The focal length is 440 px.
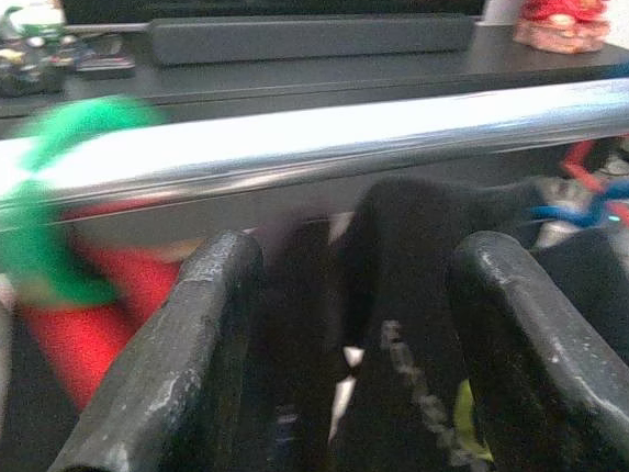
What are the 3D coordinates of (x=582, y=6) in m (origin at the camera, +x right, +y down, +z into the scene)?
(0.679, -0.584, 1.103)

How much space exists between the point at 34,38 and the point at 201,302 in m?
1.065

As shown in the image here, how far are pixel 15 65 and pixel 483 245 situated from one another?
0.967 meters

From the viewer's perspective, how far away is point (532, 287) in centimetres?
7.0

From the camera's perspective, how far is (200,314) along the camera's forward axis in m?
0.065

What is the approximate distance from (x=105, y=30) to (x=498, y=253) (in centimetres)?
103.6

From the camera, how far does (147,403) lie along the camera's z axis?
0.177 feet

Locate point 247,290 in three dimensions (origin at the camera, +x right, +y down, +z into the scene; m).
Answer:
(-0.013, 0.010, 0.084)

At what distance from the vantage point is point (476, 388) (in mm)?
80

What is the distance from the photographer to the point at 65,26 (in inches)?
34.77

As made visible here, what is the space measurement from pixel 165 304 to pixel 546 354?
0.056 metres

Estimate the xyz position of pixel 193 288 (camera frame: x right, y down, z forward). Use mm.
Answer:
(-20, 8, 71)

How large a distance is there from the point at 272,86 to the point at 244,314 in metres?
0.813

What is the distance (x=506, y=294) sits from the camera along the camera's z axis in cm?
7.1

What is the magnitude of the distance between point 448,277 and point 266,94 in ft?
2.598

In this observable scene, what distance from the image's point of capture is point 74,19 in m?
0.878

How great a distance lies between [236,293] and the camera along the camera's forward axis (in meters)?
0.076

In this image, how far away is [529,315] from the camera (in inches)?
2.58
